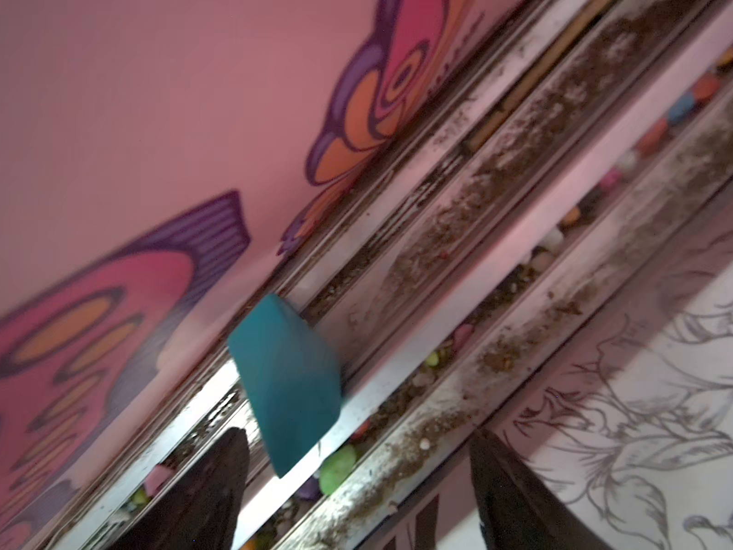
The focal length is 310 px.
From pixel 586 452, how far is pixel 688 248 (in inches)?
2.46

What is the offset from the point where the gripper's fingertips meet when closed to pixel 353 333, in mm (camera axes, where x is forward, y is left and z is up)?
(13, 3, 30)

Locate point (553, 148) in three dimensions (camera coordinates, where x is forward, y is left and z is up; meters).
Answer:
(0.103, -0.062, 0.040)

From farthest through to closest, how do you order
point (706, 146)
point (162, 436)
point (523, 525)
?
point (162, 436) > point (706, 146) > point (523, 525)

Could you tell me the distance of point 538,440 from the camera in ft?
0.302

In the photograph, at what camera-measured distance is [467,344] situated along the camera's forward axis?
99 mm

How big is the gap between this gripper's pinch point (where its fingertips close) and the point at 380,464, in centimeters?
1.1

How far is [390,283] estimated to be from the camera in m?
0.108

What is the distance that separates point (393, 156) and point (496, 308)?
0.190 ft

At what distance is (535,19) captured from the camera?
10.0 centimetres

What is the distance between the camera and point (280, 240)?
9.0 cm

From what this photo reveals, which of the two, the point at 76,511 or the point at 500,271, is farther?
the point at 76,511

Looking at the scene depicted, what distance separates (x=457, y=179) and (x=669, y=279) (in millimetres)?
66

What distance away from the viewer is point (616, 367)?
91mm

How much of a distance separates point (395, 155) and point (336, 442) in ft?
0.300

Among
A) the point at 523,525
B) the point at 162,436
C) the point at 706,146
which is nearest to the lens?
the point at 523,525

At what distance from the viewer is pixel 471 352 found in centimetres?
9.7

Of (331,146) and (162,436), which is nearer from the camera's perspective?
(331,146)

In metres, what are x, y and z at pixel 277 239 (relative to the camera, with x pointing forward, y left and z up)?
(0.087, 0.026, 0.010)

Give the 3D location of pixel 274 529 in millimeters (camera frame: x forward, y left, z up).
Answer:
(107, 32, -82)

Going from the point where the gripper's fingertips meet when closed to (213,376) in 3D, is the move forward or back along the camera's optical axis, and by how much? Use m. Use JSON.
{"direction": "forward", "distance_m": 0.020}

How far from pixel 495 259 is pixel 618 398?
0.051m

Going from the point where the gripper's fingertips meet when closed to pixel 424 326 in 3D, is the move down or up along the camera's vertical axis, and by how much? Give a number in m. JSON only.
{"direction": "up", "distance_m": 0.034}

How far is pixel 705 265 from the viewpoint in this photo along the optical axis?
8.9cm

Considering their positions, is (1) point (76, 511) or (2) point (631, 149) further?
(1) point (76, 511)

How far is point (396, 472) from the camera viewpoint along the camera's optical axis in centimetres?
9.9
